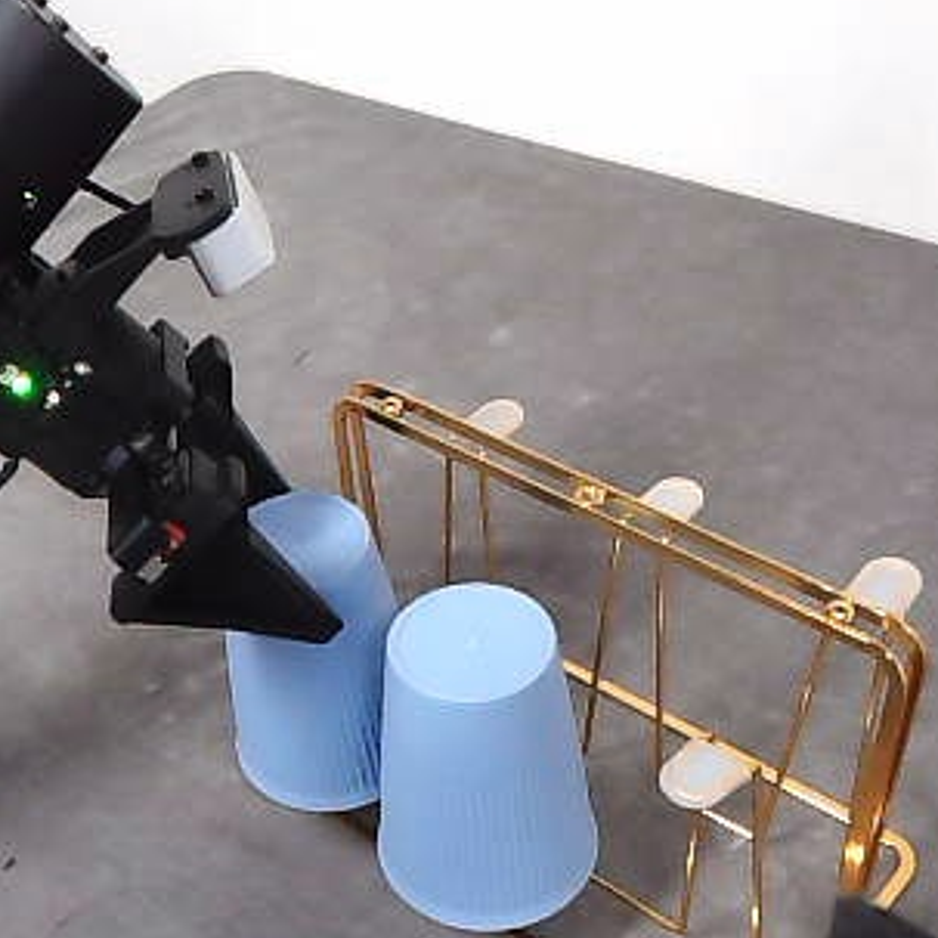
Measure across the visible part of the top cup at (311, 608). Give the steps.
Real size ≈ 12.6 cm
Edge pixels: (294, 805), (322, 494)
Apparent size = √((322 - 294)² + (805 - 494)²) = 312 px
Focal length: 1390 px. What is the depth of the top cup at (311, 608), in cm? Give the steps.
Distance = focal length · real size / apparent size = 1390 · 12.6 / 312 = 56.1 cm
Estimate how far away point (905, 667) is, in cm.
40.5
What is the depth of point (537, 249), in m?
0.884
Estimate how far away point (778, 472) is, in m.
0.708
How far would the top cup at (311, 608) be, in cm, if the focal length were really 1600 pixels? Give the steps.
Distance = focal length · real size / apparent size = 1600 · 12.6 / 312 = 64.6 cm
